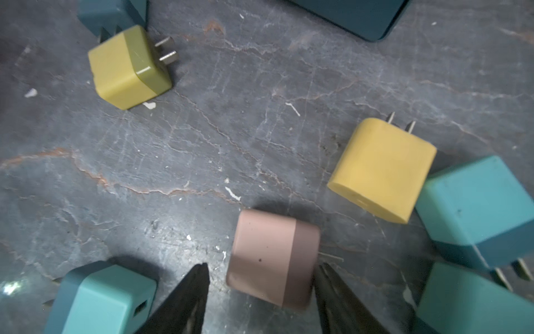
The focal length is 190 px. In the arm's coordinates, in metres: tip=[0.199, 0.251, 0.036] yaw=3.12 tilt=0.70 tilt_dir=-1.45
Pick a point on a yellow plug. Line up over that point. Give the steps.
Yellow plug: pixel (379, 175)
Where the gripper would land: (262, 271)
Offset right in the picture ≈ 0.062 m
Offset up in the picture ≈ 0.046 m
Picture right, in the arm's axes = (cos(yaw), sin(yaw)) = (cos(3.12), sin(3.12)) = (-1.000, 0.022)
Picture up, in the arm's axes = (-sin(yaw), cos(yaw)) = (-0.022, -1.000)
Move = offset right × picture right + offset up × picture up = 0.062 × (-1.000, 0.022) + 0.046 × (-0.022, -1.000) = (-0.063, -0.045) m
New position = tip + move = (0.199, 0.251) + (-0.063, -0.045) = (0.136, 0.206) m
Length of the move = √((-0.063)² + (-0.045)²) = 0.077 m
Lined up before moving (within 0.02 m)? 0.077 ≥ 0.02, so no
